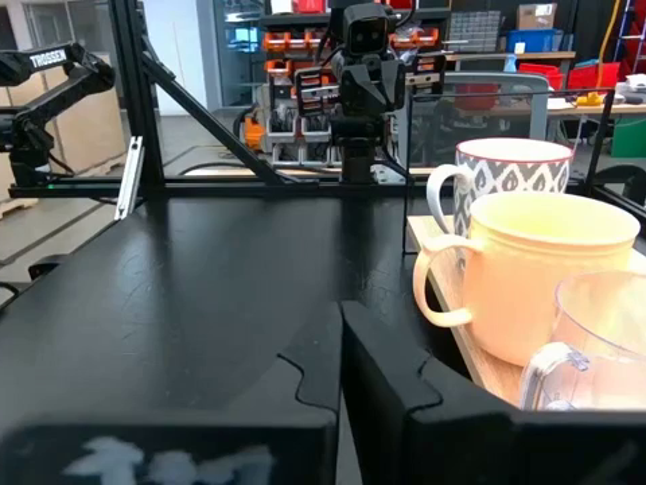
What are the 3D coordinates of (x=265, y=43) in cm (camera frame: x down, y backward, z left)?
(-99.0, -215.9, 28.8)

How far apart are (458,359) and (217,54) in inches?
195.30

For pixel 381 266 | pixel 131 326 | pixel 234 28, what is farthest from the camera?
pixel 234 28

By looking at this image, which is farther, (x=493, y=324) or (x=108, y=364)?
(x=108, y=364)

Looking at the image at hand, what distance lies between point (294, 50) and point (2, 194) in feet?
8.18

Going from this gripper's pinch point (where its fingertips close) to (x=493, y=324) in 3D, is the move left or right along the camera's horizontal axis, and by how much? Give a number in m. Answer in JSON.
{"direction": "right", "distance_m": 0.095}

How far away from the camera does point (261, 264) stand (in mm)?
513

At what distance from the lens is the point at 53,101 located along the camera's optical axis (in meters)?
0.74

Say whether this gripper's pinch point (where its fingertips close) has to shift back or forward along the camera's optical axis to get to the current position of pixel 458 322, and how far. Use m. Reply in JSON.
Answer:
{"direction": "forward", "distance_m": 0.163}

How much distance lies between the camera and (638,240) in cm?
55.4

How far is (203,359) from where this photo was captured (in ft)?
1.18

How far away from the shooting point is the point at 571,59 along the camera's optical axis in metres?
3.69

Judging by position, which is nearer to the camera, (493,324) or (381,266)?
(493,324)

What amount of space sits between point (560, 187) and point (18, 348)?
1.515 ft

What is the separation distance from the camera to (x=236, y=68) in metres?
4.71

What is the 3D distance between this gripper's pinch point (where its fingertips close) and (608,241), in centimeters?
18.1

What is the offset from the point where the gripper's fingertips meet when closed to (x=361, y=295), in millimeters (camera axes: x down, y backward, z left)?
(35, -341, -35)

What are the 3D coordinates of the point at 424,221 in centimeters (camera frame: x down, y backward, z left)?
(-2.3, -49.7, -11.3)

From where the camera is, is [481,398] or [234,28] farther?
[234,28]

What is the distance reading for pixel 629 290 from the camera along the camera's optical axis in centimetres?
22.4

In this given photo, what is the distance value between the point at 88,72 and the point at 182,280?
0.51 meters

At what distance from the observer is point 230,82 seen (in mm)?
4745

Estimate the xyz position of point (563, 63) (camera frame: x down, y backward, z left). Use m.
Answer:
(-1.465, -3.697, -1.966)

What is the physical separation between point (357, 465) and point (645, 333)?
170 millimetres

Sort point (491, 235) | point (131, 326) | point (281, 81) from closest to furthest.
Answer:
point (491, 235), point (131, 326), point (281, 81)

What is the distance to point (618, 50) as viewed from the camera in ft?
12.12

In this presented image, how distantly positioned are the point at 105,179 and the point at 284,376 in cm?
83.8
